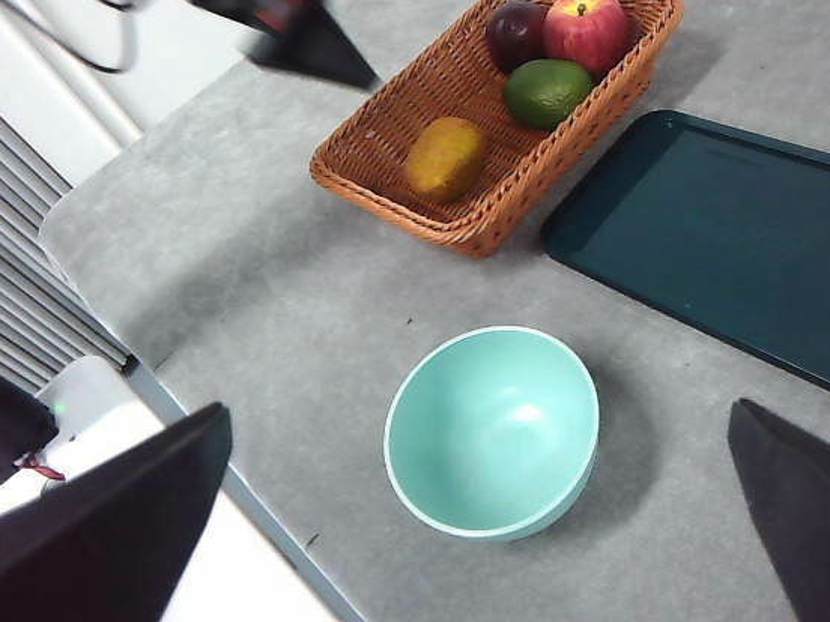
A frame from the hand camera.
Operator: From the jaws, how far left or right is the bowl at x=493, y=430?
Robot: Right by 0.008m
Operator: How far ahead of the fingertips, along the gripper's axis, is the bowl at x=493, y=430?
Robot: 0.242m
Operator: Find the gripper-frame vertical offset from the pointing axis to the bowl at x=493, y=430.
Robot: Down by 0.174m
